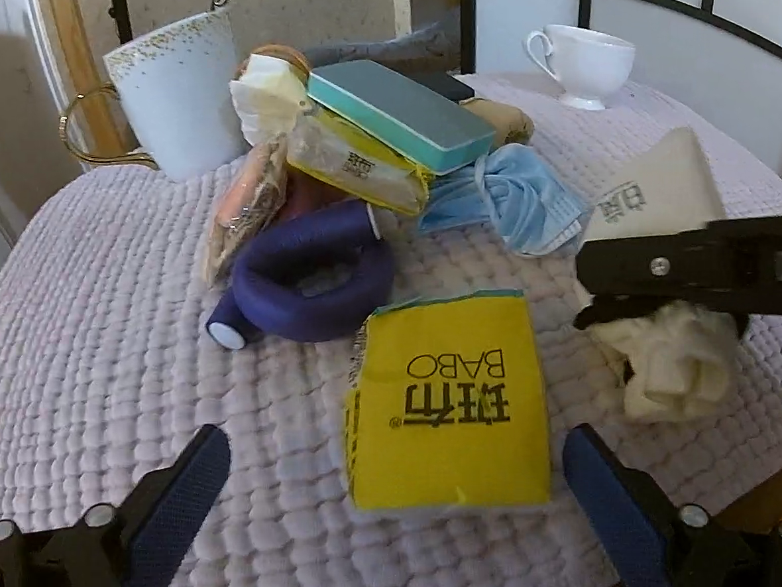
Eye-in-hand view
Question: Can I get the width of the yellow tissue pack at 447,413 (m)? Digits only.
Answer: 0.057

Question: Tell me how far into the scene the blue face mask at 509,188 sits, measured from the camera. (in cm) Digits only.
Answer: 15.3

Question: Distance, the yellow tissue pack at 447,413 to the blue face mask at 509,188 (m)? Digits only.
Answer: 0.095

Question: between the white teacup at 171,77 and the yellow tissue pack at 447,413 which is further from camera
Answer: white teacup

